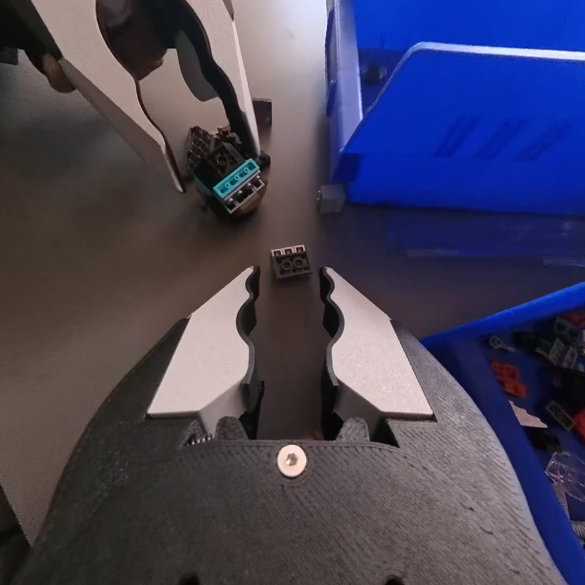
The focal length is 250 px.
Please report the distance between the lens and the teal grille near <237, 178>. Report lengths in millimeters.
152mm

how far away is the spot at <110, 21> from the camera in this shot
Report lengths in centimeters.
13.8cm

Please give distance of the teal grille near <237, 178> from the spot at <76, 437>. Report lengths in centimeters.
17.3cm

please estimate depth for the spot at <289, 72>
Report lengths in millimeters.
227mm

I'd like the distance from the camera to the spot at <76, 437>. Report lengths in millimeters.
134mm

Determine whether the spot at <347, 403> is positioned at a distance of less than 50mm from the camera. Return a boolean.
false

